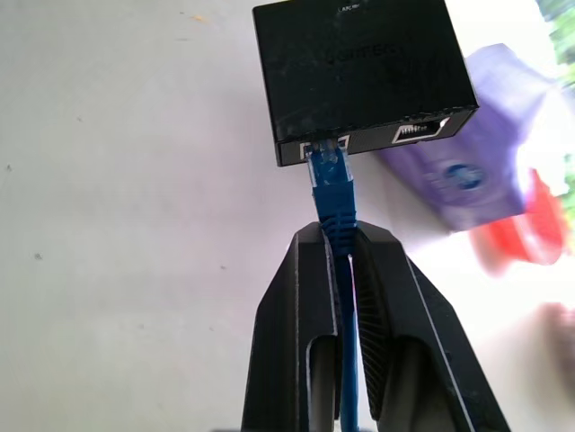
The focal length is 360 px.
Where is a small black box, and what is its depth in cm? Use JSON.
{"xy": [364, 72], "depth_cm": 9.3}
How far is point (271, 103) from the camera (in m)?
0.094
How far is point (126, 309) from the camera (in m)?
0.141
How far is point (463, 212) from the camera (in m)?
0.293
